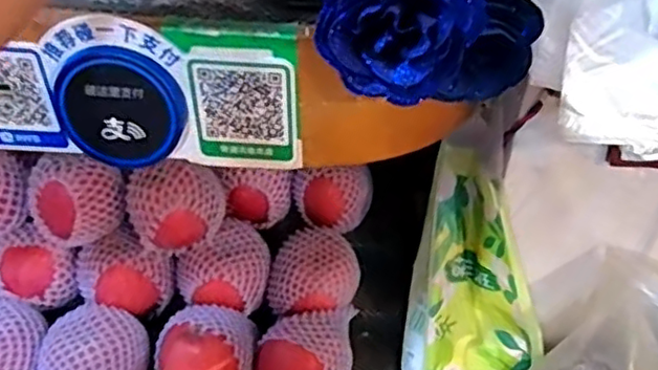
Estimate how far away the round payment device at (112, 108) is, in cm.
43.1
